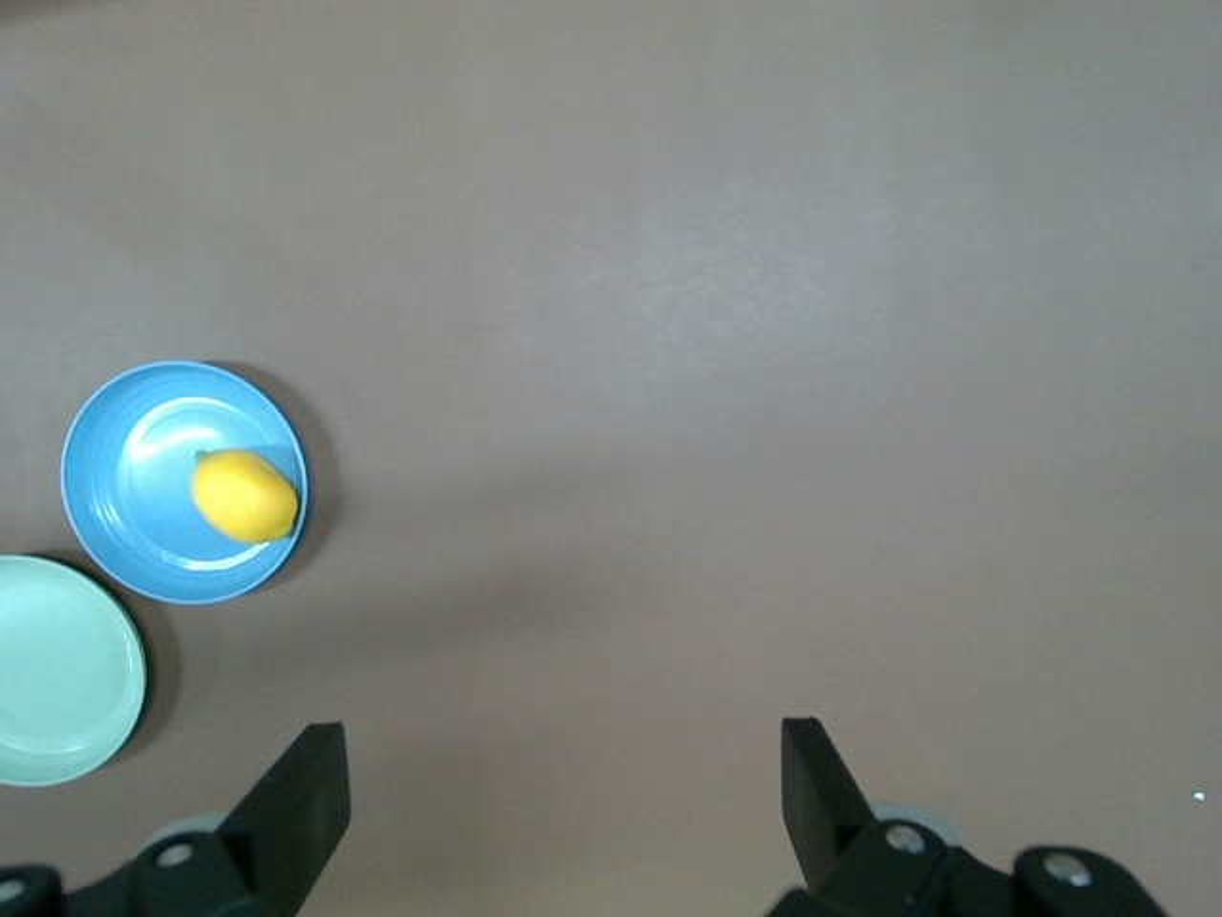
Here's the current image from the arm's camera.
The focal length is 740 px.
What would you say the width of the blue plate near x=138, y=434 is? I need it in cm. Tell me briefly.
The blue plate near x=138, y=434: about 19.1cm.
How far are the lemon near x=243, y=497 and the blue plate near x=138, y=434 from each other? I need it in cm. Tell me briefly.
Looks like 12.8cm.
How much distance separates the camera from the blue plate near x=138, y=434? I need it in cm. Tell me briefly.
59.8cm from the camera.
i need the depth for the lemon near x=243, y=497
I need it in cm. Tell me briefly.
Its depth is about 55.3cm.
